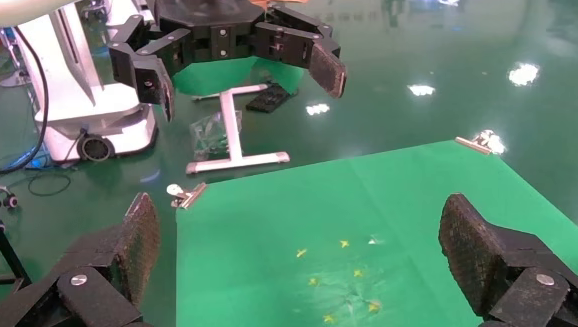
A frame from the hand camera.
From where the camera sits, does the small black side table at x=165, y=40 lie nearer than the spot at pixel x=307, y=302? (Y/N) Not in this picture.
Camera-to-spot at pixel x=451, y=9 range? Use meters. Roughly is fine. 3.5 meters.
Distance from camera: which is greater, the spot at pixel x=451, y=172 or the spot at pixel x=356, y=35? The spot at pixel x=356, y=35.
